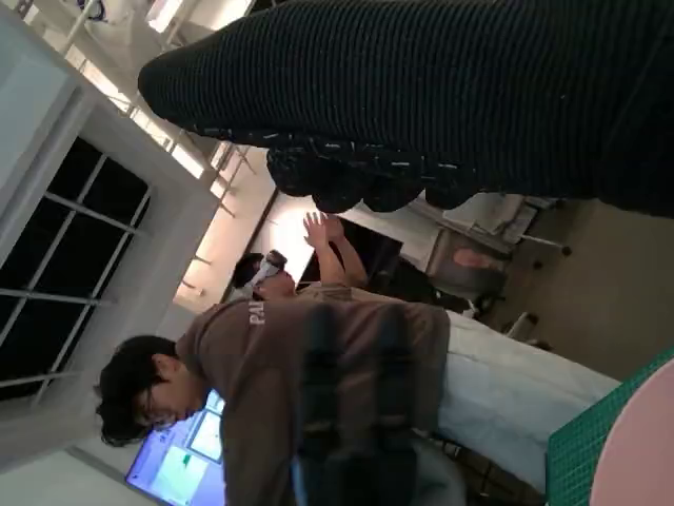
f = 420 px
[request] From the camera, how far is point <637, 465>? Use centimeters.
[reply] 25.3cm
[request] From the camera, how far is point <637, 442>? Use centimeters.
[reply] 25.3cm
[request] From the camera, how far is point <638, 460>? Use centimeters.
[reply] 25.3cm
